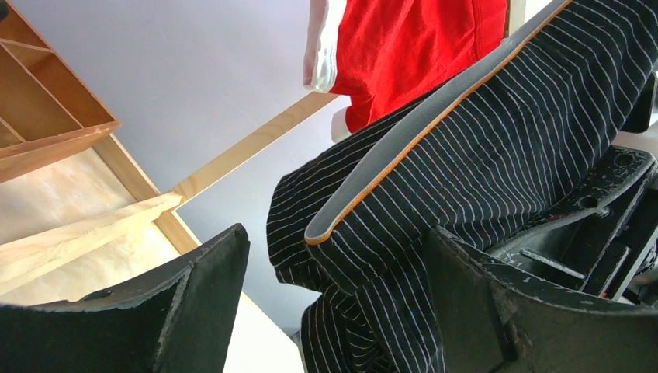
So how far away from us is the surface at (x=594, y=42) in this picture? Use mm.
About 158 millimeters from the camera.
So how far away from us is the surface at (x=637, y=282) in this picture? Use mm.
About 238 millimeters from the camera.
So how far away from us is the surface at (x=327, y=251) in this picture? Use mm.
About 121 millimeters from the camera.
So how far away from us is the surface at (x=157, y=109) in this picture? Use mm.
About 474 millimeters from the camera.
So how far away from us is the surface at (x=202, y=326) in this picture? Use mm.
About 96 millimeters from the camera.
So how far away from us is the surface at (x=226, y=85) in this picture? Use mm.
About 491 millimeters from the camera.
